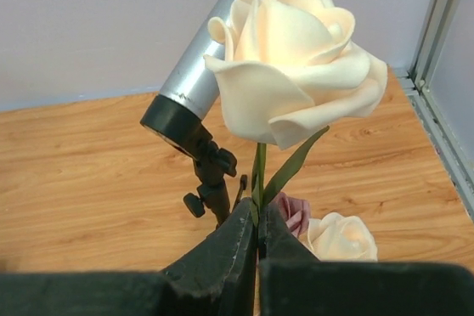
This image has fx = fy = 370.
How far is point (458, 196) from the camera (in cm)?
46.6
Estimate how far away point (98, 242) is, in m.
0.45
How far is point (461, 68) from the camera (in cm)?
54.1
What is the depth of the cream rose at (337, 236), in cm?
20.5
